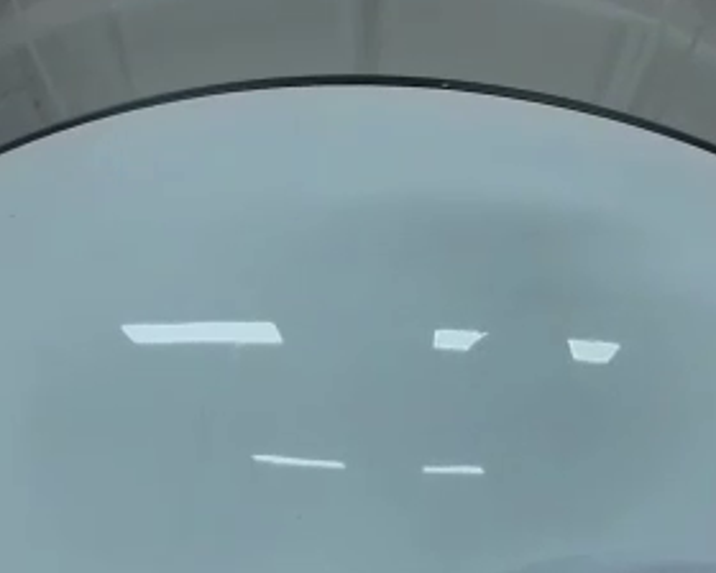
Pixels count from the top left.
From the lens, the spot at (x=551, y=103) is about 12 in away.
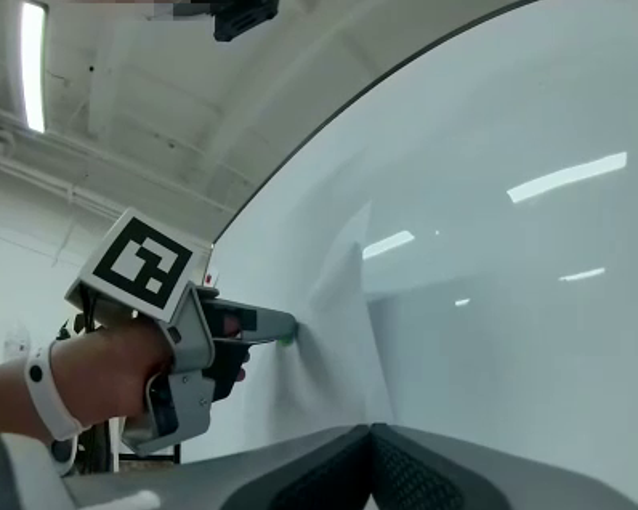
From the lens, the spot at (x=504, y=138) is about 6 in away.
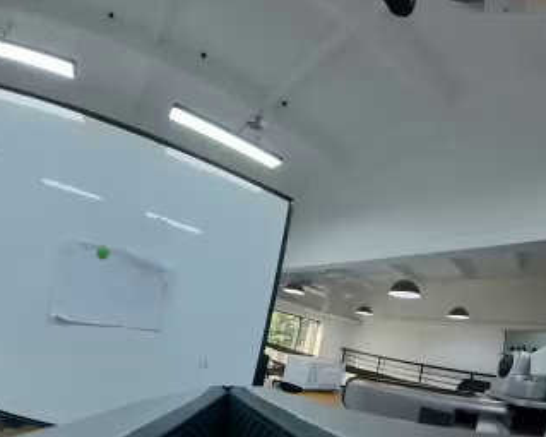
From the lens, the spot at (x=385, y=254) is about 131 in away.
